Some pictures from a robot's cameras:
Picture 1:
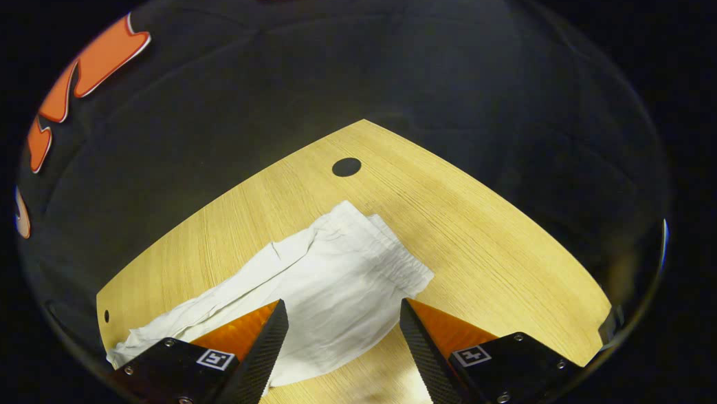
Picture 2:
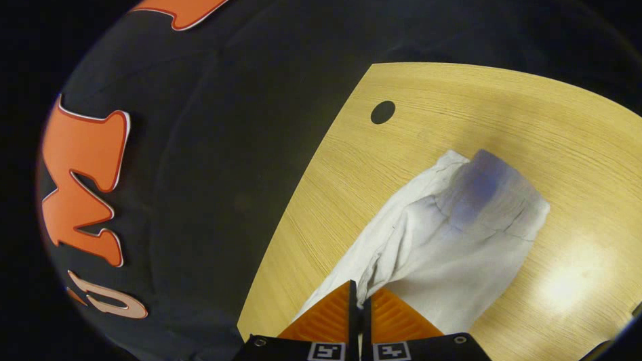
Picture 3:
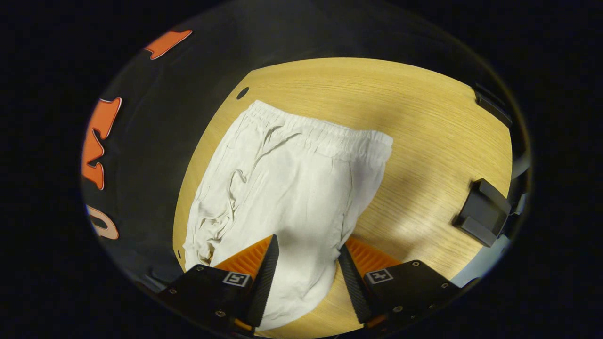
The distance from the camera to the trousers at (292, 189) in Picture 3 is 18.4 cm.
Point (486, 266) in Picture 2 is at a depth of 14.4 cm.
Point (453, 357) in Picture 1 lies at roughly 6.1 cm from the camera.
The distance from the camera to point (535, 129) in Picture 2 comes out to 15.7 cm.
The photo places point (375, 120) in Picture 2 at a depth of 40.2 cm.
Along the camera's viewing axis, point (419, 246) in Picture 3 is 10.2 cm out.
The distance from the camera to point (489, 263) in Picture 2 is 14.3 cm.
